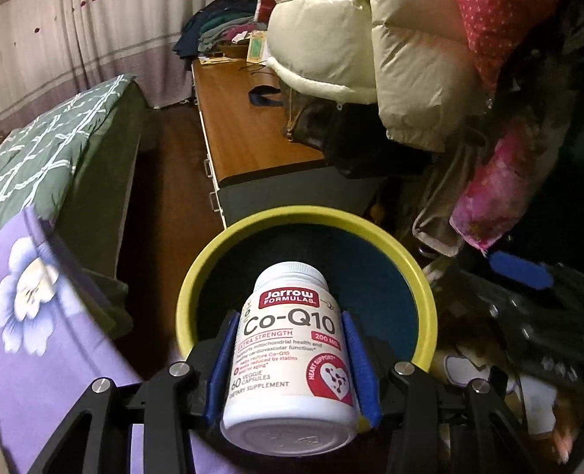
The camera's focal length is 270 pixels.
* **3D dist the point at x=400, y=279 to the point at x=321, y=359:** 20.9 cm.
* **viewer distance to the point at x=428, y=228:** 33.0 cm.
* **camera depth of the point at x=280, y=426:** 6.2 cm.
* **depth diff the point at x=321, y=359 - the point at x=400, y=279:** -18.2 cm.
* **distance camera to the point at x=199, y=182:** 147.9 cm.
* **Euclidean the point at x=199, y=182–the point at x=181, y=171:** 20.1 cm.
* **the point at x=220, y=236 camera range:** 26.3 cm.
